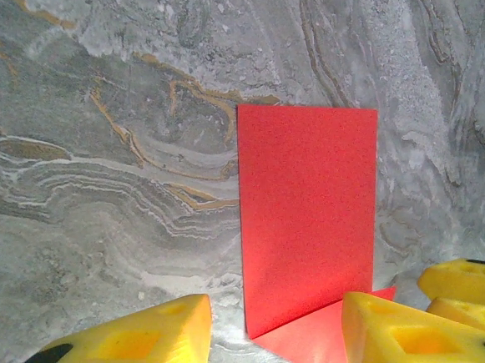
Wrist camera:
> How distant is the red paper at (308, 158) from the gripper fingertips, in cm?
around 8.6 cm
